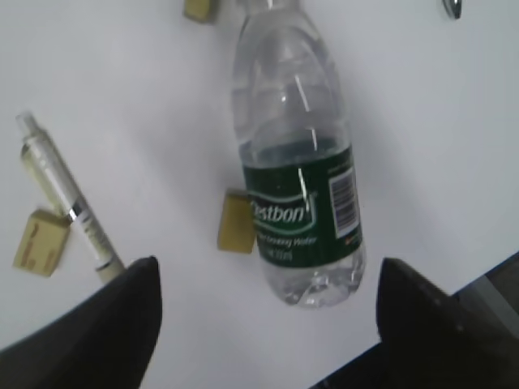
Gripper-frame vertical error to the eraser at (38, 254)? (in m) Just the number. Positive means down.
0.048
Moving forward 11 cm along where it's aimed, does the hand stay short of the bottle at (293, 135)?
No.
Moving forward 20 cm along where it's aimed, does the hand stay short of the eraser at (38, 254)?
No.
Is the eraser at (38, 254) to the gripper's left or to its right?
left
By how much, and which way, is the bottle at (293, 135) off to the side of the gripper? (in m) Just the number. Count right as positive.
0.013
